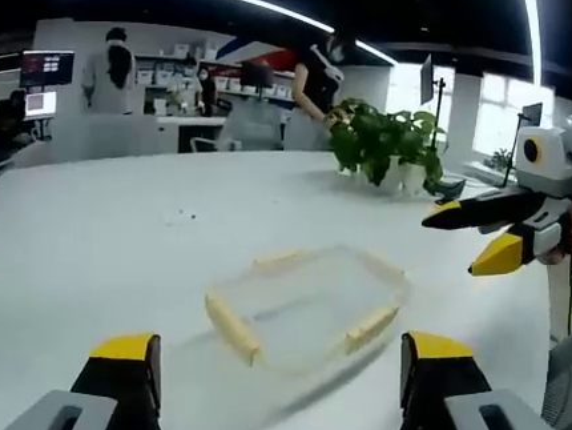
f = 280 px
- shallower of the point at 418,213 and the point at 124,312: the point at 124,312
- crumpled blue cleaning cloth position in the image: no crumpled blue cleaning cloth in this image
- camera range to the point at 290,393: 200mm
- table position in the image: 76,241
